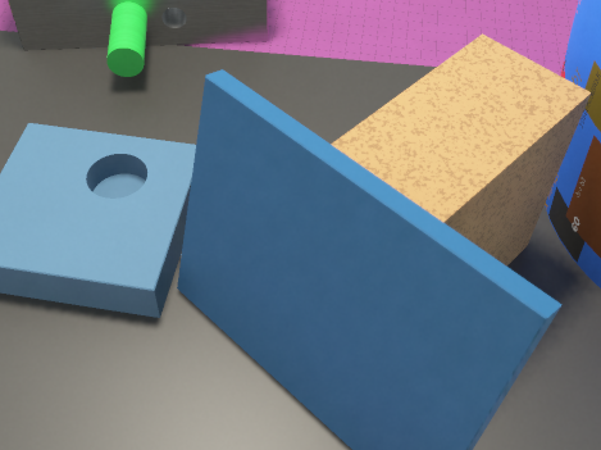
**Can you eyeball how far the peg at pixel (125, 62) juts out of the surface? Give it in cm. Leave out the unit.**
4.0

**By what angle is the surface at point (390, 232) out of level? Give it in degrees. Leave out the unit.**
76

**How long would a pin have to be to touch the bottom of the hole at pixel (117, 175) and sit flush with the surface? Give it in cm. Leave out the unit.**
1.4

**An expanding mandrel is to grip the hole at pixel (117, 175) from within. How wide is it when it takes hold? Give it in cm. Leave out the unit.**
2.8

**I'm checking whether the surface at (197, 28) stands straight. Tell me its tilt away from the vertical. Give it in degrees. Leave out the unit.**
0

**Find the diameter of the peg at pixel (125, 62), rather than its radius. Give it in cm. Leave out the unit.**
1.9

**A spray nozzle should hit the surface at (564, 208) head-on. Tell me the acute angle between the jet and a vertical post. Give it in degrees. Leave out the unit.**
83

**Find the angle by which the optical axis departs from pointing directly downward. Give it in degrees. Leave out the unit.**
39

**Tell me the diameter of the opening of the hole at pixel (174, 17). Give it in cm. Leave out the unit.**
1.4

